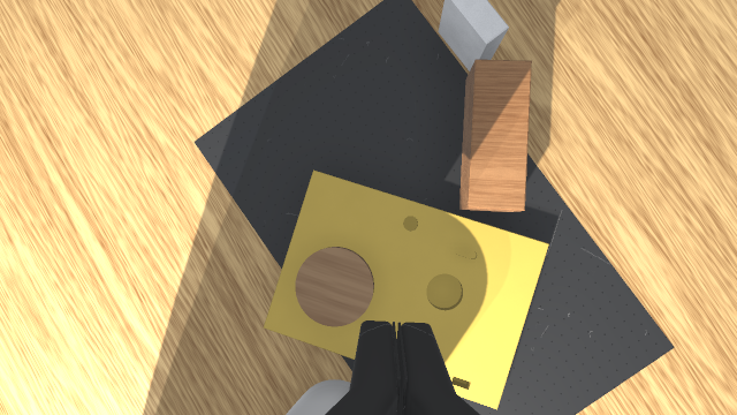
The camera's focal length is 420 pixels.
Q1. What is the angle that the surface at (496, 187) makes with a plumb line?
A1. 90°

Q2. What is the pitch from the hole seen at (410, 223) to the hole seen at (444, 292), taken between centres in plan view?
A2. 5 centimeters

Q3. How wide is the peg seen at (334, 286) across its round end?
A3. 5 centimeters

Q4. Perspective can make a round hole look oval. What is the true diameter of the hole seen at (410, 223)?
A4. 1 centimeter

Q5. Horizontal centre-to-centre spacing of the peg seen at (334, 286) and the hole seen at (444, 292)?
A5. 8 centimeters

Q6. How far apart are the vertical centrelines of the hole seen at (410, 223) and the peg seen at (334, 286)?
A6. 7 centimeters

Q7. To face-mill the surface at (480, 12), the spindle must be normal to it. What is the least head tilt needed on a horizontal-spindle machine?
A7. 90°

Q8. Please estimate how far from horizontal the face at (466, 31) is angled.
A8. 90°

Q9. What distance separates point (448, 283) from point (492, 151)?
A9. 10 centimeters

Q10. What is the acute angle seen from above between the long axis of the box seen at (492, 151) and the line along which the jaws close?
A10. 89°

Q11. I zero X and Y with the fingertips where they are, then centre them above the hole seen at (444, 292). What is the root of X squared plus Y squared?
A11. 4 centimeters

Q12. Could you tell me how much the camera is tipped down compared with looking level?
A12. 85°

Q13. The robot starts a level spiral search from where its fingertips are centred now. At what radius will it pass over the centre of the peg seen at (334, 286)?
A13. 5 centimeters

